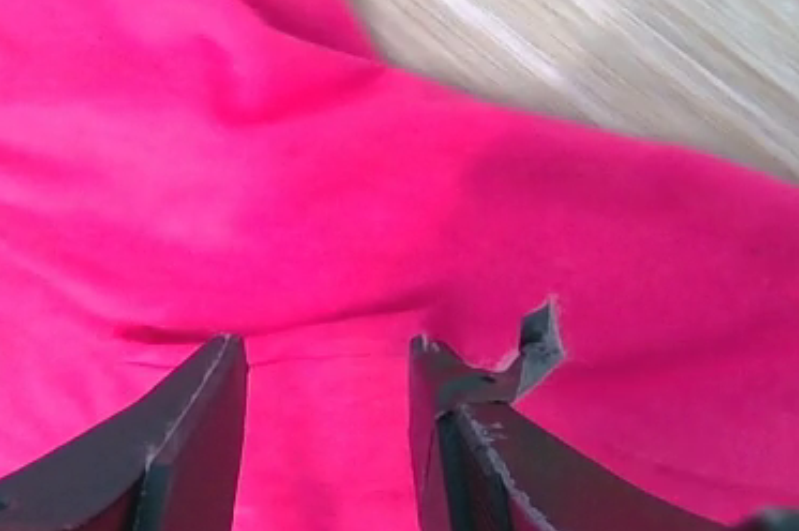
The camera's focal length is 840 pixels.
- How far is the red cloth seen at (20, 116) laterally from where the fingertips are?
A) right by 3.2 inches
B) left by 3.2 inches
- B
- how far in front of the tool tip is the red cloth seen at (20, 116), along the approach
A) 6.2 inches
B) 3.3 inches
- B
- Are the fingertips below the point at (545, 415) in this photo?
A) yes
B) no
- B
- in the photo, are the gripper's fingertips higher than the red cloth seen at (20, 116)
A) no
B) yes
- A
